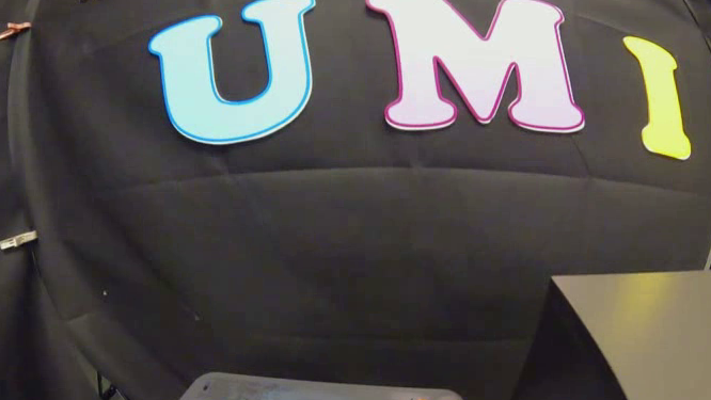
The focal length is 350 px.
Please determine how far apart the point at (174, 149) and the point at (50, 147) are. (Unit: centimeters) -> The distance is about 39.3 cm.
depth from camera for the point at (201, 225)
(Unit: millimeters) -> I'd say 623 mm.
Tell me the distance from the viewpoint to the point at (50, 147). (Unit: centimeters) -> It's roughly 60.3 cm from the lens.
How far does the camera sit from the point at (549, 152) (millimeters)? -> The camera is 537 mm from the point at (549, 152).
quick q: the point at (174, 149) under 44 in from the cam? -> yes
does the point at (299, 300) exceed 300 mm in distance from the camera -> yes
